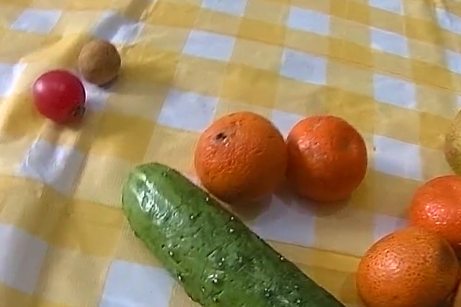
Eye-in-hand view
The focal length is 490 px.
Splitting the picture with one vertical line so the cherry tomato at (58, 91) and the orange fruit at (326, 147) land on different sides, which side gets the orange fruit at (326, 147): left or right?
Right
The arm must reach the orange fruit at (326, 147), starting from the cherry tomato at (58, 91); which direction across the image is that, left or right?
Right
